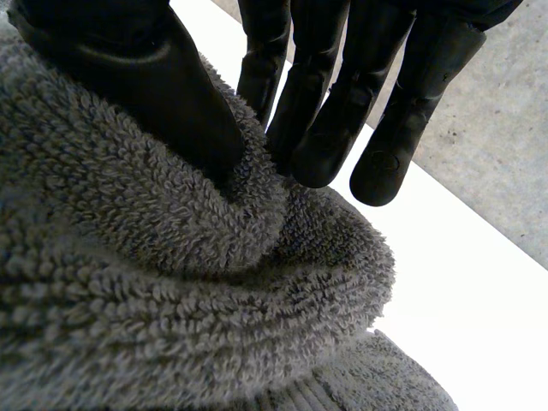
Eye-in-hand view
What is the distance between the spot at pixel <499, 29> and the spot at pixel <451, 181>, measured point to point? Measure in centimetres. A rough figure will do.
roughly 24 cm
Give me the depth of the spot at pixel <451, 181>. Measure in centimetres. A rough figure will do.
roughly 58 cm
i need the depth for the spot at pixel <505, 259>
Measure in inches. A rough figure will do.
roughly 19 in
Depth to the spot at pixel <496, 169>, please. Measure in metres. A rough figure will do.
roughly 0.54 m
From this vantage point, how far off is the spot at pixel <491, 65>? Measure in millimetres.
roughly 520 mm
